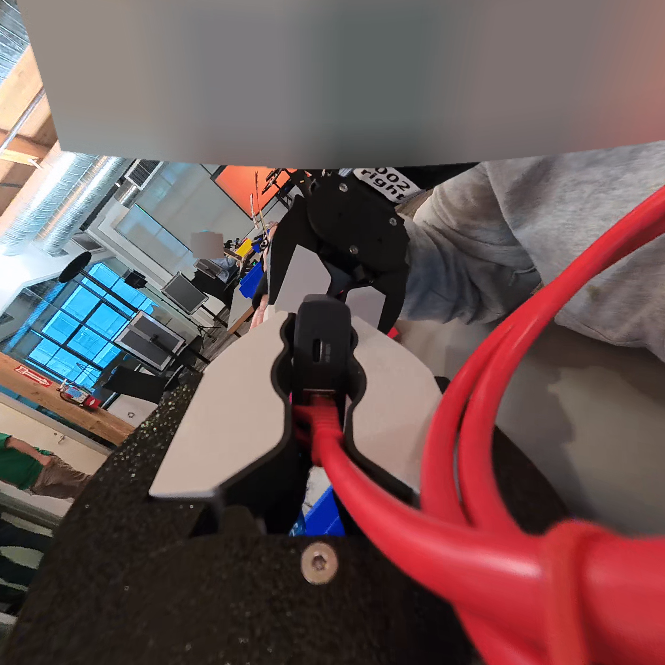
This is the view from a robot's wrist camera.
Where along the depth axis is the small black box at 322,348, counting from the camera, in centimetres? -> 10.4
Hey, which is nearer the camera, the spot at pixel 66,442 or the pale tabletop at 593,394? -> pale tabletop at 593,394
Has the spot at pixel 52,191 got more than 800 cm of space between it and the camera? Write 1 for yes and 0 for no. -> 0
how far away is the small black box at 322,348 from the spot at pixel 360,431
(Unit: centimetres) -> 3.5
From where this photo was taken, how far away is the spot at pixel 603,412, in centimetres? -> 27.9
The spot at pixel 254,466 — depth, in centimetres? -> 6.6
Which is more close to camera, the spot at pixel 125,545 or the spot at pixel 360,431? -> spot at pixel 125,545
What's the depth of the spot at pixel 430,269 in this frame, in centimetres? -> 33.8
